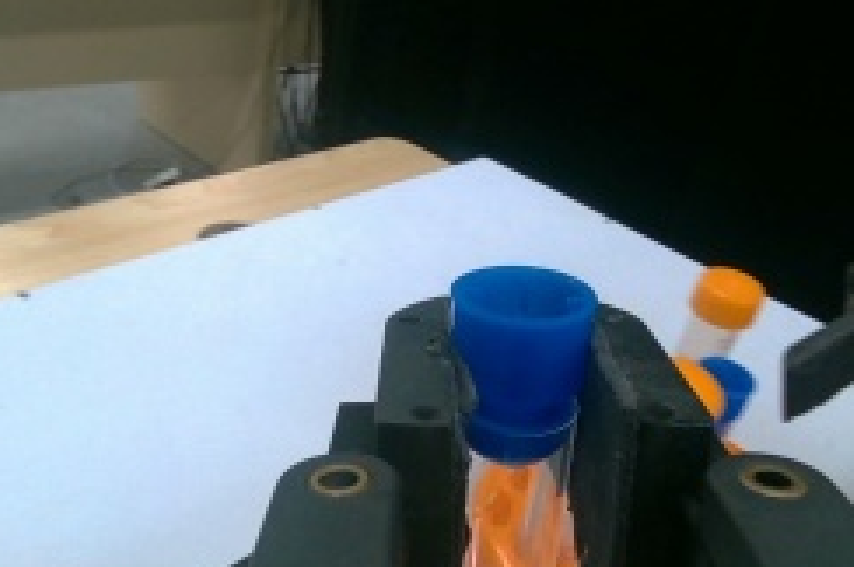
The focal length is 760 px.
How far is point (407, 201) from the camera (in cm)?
54.9
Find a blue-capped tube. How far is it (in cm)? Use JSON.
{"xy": [519, 365], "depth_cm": 9.3}
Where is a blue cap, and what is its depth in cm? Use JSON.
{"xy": [526, 411], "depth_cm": 9.6}
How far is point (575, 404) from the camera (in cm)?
9.8
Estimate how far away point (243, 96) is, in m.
1.840
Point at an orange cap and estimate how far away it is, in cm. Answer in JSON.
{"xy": [726, 299], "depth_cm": 23.7}
